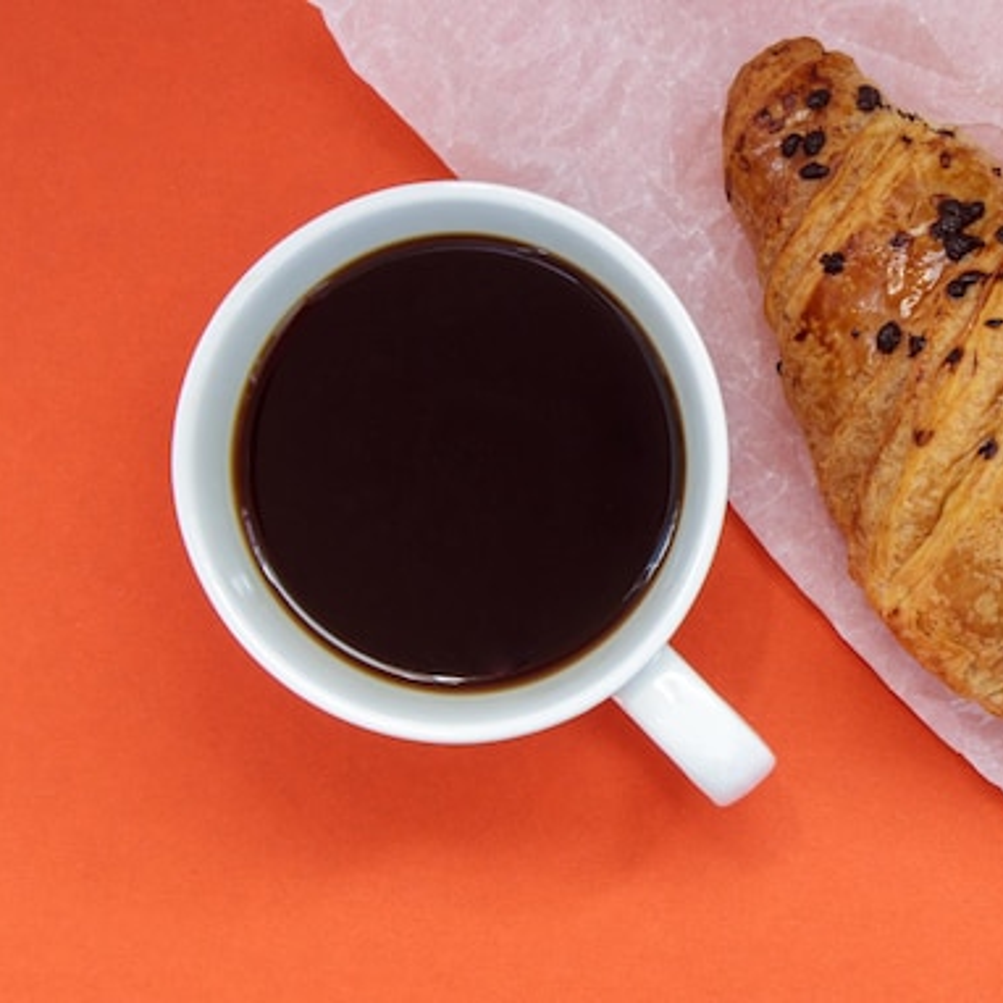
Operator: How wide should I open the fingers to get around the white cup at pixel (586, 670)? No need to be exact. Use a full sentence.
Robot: To grasp the white cup at pixel (586, 670), the gripper must open about 3 inches.
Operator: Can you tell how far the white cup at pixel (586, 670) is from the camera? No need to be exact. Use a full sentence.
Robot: The scene depth at the white cup at pixel (586, 670) is 15 inches.
